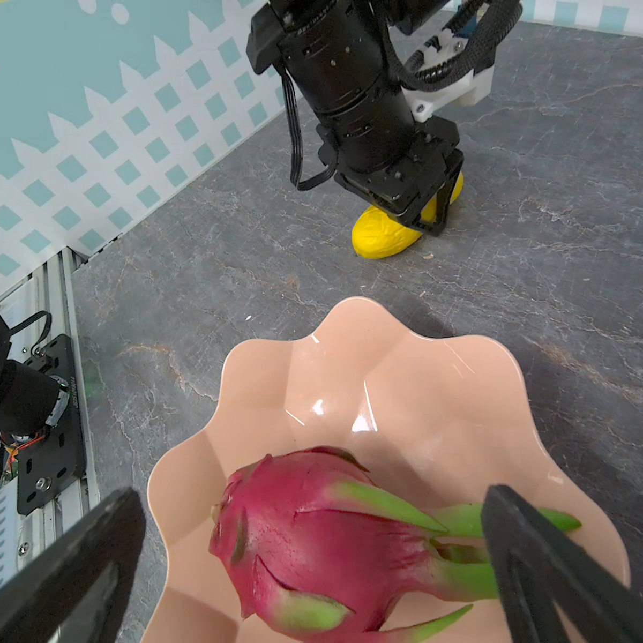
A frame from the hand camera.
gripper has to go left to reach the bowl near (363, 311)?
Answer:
nope
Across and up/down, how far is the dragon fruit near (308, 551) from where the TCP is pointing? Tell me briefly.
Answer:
Slide 0.0 inches to the left and 3.3 inches down.
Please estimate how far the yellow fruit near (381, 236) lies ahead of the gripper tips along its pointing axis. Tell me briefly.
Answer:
Looks like 10.6 inches.
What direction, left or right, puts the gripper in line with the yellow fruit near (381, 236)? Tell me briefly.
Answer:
Right.
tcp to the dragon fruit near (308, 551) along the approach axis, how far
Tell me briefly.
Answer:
Around 1.6 inches to go.
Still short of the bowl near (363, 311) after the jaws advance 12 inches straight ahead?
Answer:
nope
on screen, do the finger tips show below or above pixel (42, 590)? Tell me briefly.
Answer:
The finger tips appear above pixel (42, 590) in the picture.
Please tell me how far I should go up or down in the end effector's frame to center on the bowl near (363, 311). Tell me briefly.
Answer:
Move 1.2 inches down.
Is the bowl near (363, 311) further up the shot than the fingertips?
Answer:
Yep.
